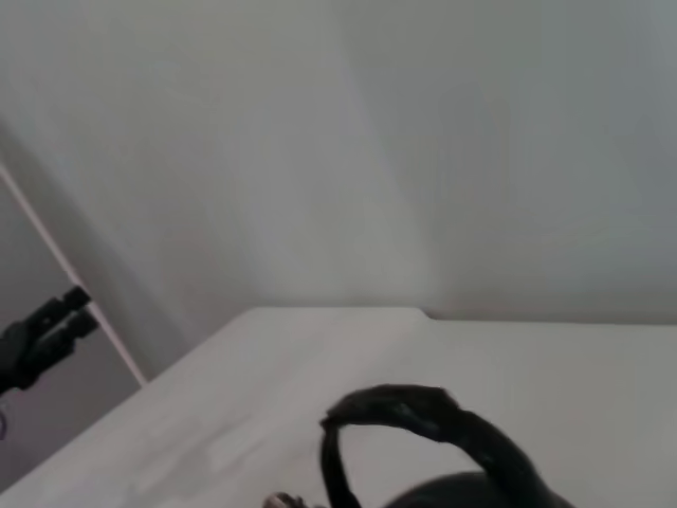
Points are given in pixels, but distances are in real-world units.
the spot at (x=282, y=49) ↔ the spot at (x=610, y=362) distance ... 42.7cm
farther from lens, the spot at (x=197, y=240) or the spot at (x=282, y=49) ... The spot at (x=197, y=240)
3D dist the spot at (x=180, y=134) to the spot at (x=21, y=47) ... 39.5cm
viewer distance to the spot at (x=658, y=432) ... 37.8cm
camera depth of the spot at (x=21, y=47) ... 106.1cm
